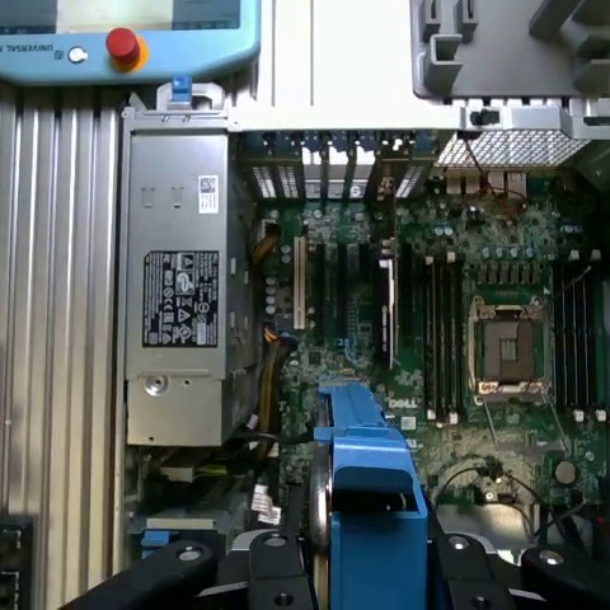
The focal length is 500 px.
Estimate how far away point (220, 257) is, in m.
0.33
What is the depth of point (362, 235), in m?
0.48
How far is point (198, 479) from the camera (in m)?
0.40
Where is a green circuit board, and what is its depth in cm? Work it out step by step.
Location: (459, 257)
Edge pixels: (423, 198), (444, 501)
Span in pixels = sqrt((444 - 423)^2 + (501 - 198)^2) = 304 px
Physical span: about 28.9 cm
Distance from the camera = focal length * physical span / span in pixels = 500 * 28.9 / 304 = 47.5 cm
